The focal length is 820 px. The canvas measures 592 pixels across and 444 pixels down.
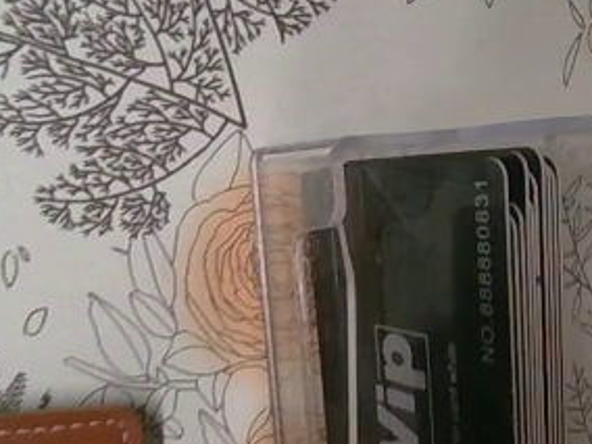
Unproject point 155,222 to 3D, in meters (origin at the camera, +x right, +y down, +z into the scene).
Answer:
(-0.026, 0.000, 0.153)

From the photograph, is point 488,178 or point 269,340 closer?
point 488,178

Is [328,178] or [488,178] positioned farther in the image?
[328,178]

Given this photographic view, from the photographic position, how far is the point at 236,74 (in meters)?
0.157

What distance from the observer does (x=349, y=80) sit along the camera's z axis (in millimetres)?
164

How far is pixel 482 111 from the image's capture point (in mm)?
173

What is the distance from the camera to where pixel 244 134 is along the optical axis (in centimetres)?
15.8

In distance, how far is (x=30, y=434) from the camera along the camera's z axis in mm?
140

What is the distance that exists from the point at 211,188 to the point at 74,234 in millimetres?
26

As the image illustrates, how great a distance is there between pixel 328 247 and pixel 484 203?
0.043m

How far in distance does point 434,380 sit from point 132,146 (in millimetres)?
69

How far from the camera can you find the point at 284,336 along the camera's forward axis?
16.0 cm

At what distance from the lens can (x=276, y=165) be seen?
0.159 m

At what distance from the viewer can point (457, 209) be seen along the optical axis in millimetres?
120

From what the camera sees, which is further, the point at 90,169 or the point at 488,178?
the point at 90,169

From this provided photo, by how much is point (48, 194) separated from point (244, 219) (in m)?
0.036

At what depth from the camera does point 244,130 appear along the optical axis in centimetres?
15.8

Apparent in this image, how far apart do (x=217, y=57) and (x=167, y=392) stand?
0.208 feet

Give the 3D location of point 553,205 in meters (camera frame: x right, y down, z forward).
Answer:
(0.036, -0.002, 0.114)

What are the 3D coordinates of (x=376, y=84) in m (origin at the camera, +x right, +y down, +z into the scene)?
(0.016, -0.027, 0.165)

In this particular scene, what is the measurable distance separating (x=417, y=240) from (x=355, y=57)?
2.02 inches
